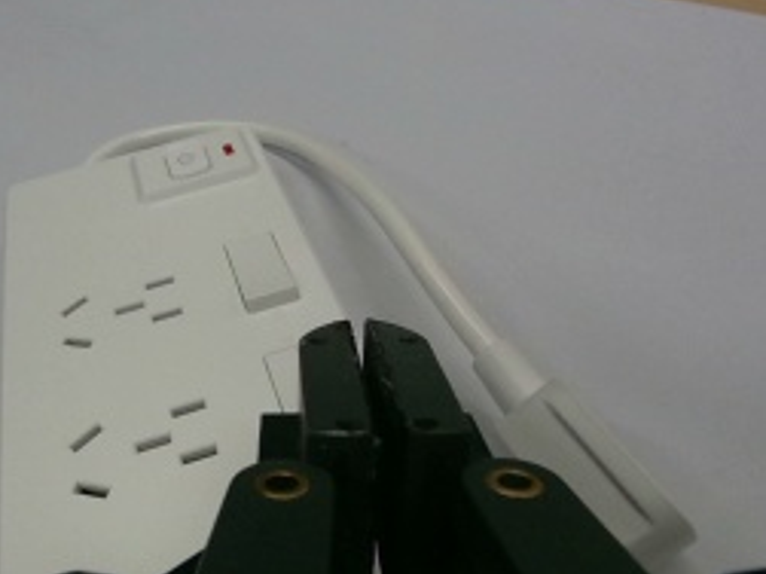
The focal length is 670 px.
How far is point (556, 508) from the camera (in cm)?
6.6
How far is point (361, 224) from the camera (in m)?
0.22
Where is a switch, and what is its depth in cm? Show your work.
Location: (263, 279)
Edges: (235, 280), (284, 263)
Apparent span = √((284 - 235)² + (280 - 263)²) = 52 px
Actual span ≈ 1.3 cm
Distance from the camera = focal length × actual span / apparent span = 670 × 1.3 / 52 = 16.8 cm
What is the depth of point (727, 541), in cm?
13.7
